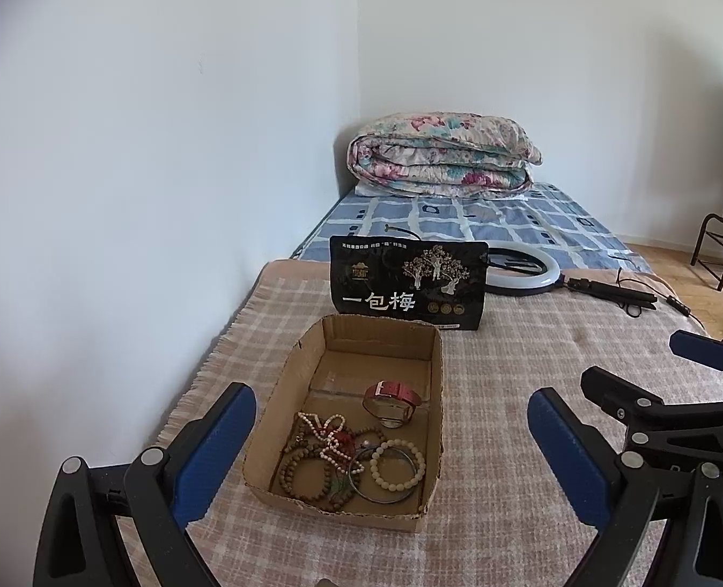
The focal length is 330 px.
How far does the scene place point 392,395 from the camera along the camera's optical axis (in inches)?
13.06

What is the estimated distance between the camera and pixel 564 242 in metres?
0.831

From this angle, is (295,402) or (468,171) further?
(468,171)

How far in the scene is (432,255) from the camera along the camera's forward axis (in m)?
0.463

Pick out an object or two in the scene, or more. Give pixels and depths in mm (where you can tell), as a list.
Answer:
- black pouch (409,283): 493 mm
- cream bead bracelet (398,463)
- brown cardboard box (345,417): 373 mm
- red-strapped watch (393,399): 334 mm
- pink-and-beige plaid blanket (495,428): 342 mm

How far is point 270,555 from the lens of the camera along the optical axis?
23.2 centimetres

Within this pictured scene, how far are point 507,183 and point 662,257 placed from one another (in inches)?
52.19

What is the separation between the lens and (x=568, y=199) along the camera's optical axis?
1.225 metres

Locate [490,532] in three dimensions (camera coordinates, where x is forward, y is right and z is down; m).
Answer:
(0.236, 0.117, 0.230)

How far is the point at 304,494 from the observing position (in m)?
0.284

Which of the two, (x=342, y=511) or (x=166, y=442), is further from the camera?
(x=166, y=442)

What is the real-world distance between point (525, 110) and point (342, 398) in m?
1.653

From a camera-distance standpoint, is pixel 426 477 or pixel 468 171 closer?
pixel 426 477

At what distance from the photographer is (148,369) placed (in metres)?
0.363

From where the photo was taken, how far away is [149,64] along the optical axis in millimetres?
281

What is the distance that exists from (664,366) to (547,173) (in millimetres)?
1454

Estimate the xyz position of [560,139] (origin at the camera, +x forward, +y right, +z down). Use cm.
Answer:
(136.9, 103.2, -81.9)
